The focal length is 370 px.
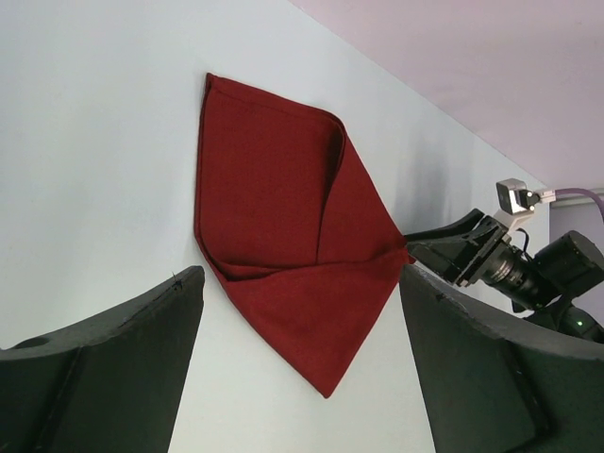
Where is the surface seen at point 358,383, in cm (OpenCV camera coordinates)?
(6.7, 19.5, 46.6)

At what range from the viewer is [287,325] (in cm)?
40.9

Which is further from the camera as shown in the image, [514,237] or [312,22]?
[514,237]

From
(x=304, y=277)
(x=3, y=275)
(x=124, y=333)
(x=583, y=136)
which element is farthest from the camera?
(x=583, y=136)

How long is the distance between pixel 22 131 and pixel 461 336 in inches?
13.21

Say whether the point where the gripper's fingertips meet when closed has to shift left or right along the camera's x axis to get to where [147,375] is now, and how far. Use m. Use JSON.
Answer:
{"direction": "left", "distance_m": 0.039}

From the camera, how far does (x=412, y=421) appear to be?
1.713ft

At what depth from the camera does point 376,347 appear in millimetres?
489

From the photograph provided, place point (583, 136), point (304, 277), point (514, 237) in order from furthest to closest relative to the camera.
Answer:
point (514, 237) > point (583, 136) > point (304, 277)

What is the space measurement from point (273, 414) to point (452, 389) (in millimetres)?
338

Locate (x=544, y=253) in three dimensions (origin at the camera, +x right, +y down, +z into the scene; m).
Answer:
(0.306, 0.031, 0.469)

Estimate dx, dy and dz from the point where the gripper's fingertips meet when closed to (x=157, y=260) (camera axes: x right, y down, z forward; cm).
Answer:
(-13.2, 1.1, 18.3)

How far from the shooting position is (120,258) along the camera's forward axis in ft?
1.033

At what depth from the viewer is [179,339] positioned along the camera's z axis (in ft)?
0.392

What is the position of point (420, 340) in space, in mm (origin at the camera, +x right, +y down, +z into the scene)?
(39, 37, 123)

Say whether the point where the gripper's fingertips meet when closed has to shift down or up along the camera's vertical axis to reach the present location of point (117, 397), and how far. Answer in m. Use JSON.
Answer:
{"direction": "down", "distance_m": 0.019}

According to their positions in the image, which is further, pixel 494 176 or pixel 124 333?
pixel 494 176

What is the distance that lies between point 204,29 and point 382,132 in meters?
0.275

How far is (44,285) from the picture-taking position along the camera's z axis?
0.281m

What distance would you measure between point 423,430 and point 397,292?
209 millimetres

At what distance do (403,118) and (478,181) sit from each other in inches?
8.76

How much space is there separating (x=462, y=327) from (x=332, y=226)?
14.62 inches

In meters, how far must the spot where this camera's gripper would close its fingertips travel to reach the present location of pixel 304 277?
0.282

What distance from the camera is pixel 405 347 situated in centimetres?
52.5

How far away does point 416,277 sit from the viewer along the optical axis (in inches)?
5.07

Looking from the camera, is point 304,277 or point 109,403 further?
point 304,277

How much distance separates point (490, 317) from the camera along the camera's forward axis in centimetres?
9.1
